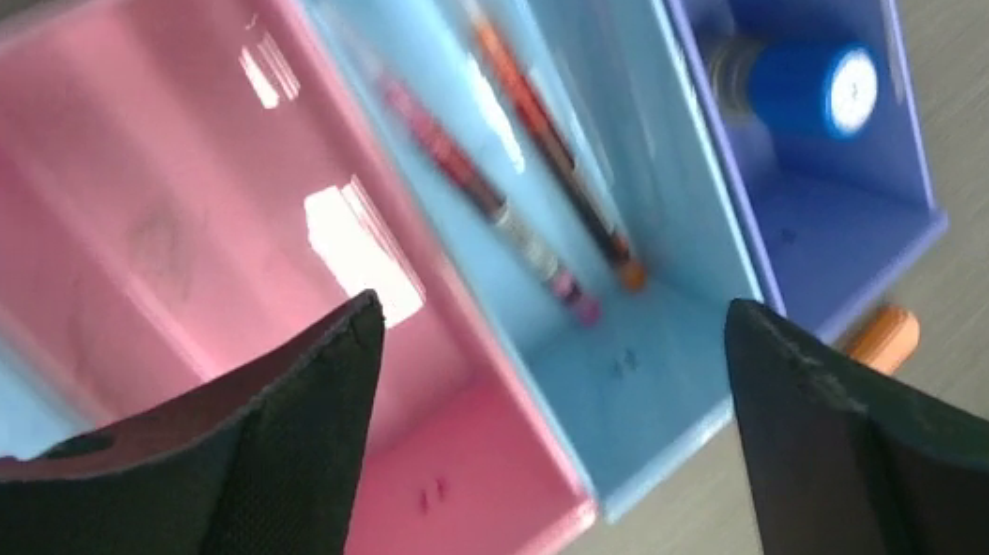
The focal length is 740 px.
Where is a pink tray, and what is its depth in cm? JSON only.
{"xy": [186, 190], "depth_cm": 19.6}
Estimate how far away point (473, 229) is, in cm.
23.9
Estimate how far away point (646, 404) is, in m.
0.230
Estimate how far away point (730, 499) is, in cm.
35.3
